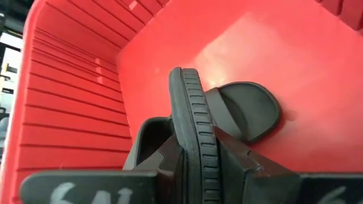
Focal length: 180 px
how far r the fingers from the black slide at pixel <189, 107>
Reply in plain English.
Straight-line range from the fingertips to the black slide at pixel <189, 107>: 0.9 in.

